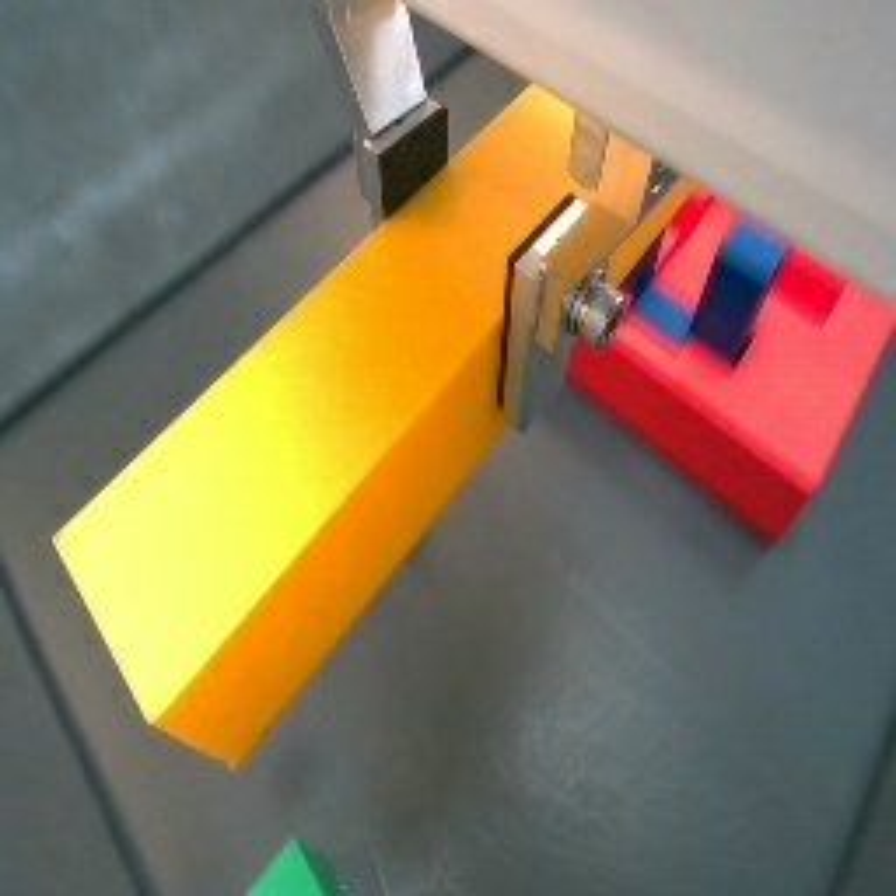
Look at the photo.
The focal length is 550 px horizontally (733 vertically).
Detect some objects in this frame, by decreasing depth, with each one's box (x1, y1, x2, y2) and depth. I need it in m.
1. blue block: [634, 284, 693, 346]; 0.379 m
2. red block: [570, 196, 896, 539]; 0.318 m
3. blue block: [690, 220, 788, 364]; 0.302 m

